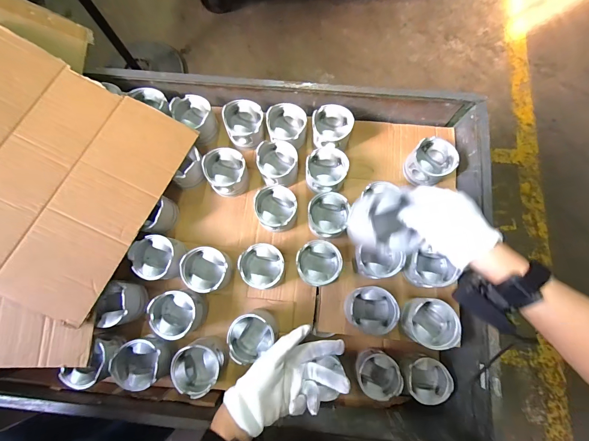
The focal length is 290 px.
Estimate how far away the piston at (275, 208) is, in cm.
66.7
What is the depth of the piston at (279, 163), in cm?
69.2
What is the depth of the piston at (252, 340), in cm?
60.7
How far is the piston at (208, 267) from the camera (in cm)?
63.0
